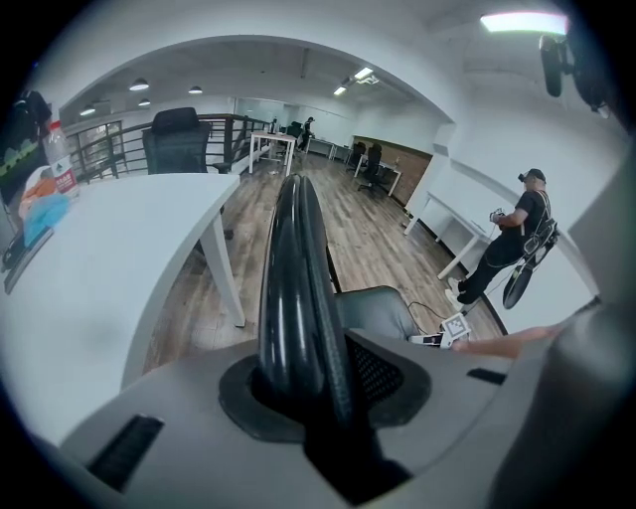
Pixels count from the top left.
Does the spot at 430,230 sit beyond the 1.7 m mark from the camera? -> Yep
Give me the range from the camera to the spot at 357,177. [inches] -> 180.1 in
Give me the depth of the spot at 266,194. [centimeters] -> 202.5 cm
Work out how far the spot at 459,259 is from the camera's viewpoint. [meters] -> 1.396 m
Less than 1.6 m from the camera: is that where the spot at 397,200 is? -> Nope
